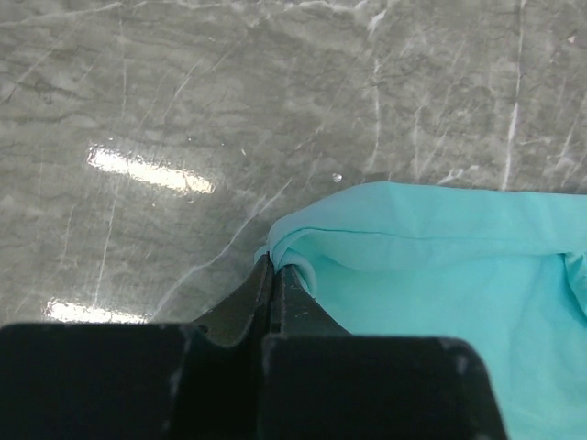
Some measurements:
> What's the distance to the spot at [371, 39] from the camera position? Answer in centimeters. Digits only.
26
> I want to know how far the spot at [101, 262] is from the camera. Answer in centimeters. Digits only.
22
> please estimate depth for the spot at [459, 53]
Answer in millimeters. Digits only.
280
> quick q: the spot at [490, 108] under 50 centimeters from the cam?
Yes
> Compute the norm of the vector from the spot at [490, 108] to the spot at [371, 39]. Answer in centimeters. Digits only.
12
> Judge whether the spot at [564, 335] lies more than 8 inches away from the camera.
Yes
